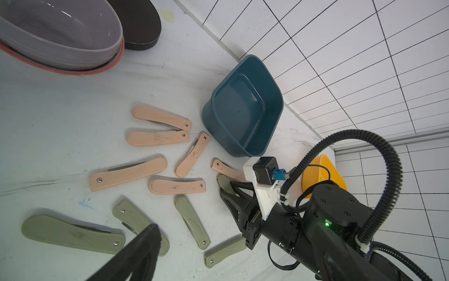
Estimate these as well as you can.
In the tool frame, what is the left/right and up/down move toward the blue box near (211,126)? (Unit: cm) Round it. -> 4 cm to the left, 3 cm down
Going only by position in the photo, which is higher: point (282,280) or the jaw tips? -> the jaw tips
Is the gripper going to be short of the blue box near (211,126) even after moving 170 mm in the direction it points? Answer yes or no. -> yes
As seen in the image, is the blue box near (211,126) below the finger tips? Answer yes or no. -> no
